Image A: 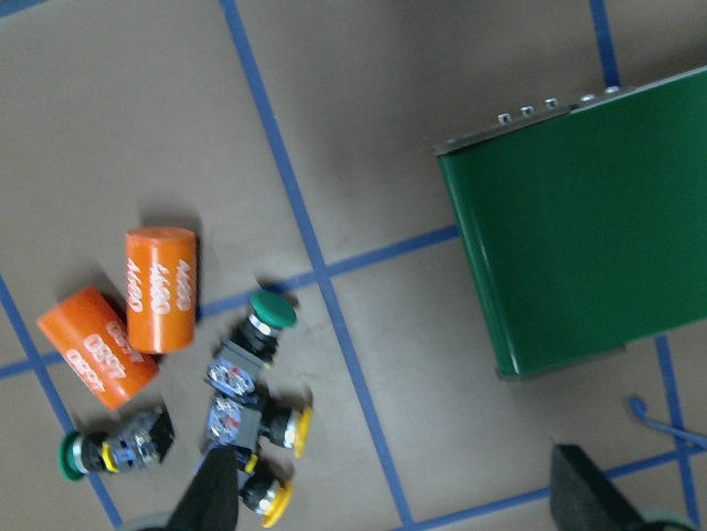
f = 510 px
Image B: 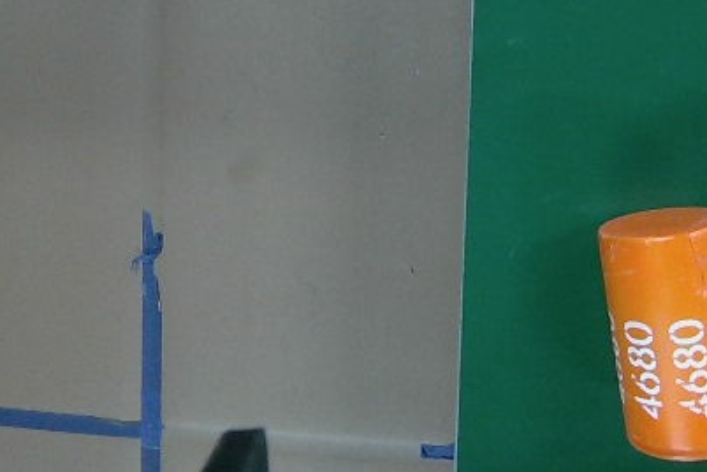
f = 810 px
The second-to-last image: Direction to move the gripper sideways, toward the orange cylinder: left.
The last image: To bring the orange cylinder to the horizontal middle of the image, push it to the left.
